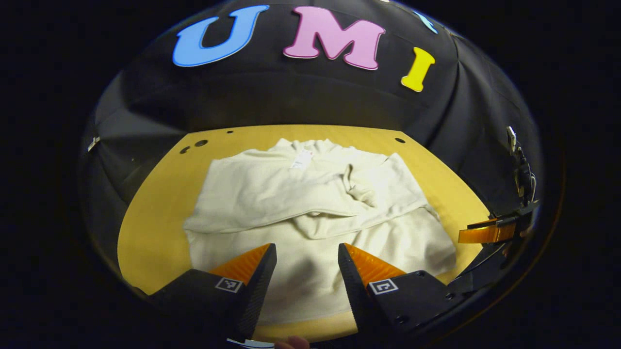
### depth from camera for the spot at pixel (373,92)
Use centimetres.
About 49.1 cm from the camera.

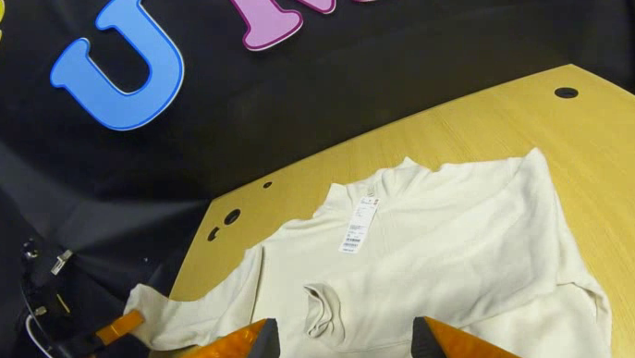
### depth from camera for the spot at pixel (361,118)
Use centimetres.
About 69.1 cm from the camera.

